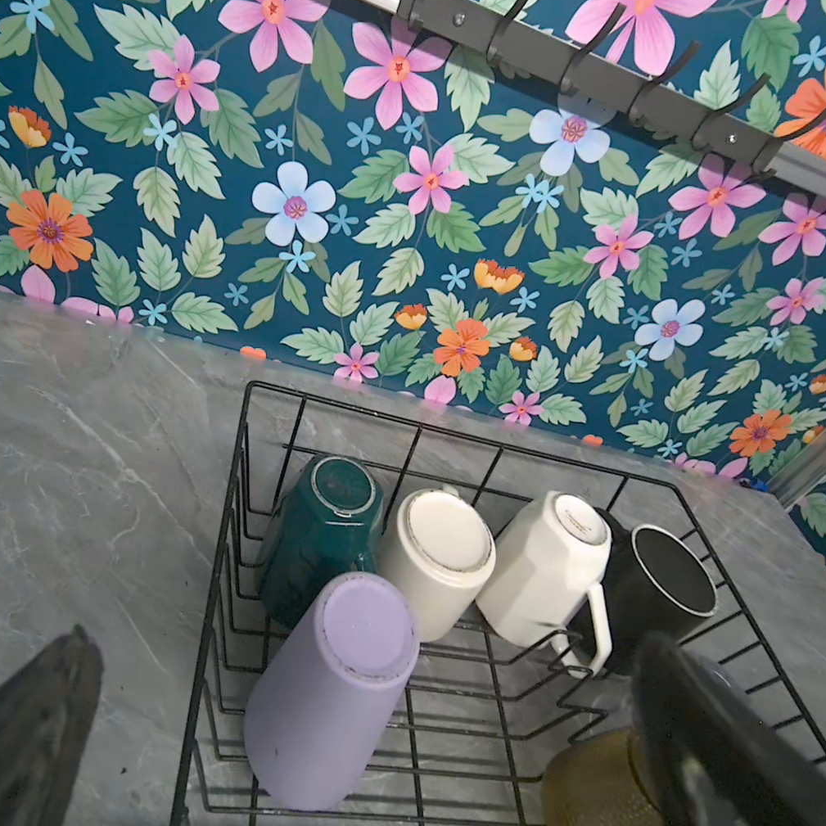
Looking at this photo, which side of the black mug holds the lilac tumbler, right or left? Left.
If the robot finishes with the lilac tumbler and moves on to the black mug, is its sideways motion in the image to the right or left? Right.
